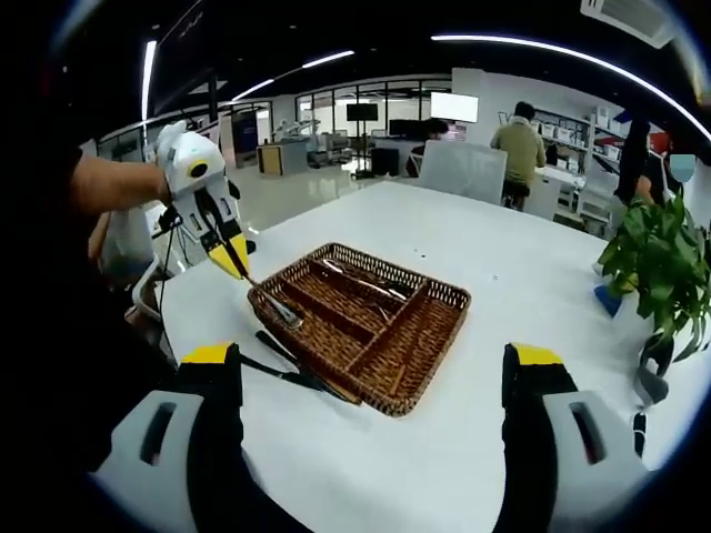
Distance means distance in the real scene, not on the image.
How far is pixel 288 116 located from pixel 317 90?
3.848ft

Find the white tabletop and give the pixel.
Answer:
[467, 444]

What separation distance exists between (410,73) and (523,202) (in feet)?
16.369

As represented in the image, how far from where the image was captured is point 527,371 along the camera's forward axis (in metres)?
0.074

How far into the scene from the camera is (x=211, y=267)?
56.6 cm

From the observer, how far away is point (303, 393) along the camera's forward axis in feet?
0.944

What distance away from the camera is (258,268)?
56.7 cm

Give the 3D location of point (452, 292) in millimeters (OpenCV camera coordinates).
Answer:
(163, 86, 425)

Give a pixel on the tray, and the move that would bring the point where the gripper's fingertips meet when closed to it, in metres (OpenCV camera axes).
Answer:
[431,298], offset (0.118, 0.046, 0.328)

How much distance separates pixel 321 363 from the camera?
30.4 centimetres

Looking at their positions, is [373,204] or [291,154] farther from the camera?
[291,154]

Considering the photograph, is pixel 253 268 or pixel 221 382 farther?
pixel 253 268

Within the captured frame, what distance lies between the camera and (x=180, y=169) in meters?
0.183

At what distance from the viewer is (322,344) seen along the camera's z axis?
366 millimetres

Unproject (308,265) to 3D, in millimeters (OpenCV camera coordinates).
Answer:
(-136, 42, 527)

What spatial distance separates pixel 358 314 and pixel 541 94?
5.996 meters

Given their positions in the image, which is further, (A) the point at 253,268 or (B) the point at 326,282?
(A) the point at 253,268

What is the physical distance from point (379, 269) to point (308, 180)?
447.9cm

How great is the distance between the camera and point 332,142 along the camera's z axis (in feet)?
17.870
